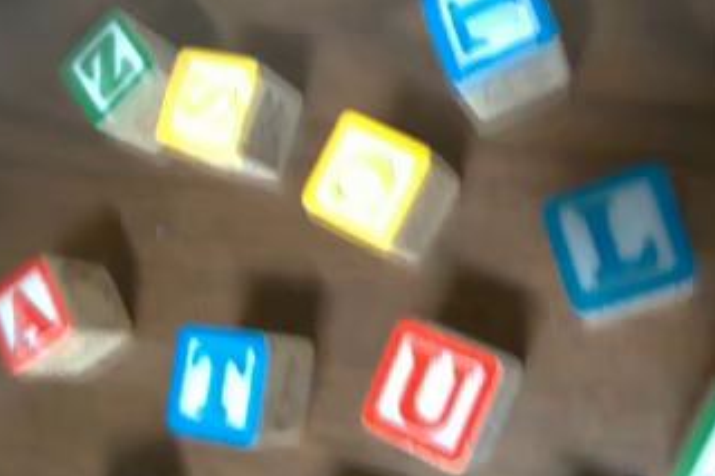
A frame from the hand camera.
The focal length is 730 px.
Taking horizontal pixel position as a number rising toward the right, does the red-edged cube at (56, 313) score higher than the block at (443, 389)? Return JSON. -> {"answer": "no"}
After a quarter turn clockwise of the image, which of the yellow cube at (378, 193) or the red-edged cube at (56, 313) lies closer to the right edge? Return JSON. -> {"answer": "the yellow cube"}
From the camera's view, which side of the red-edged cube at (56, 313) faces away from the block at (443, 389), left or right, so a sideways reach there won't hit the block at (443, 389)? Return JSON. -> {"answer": "left"}
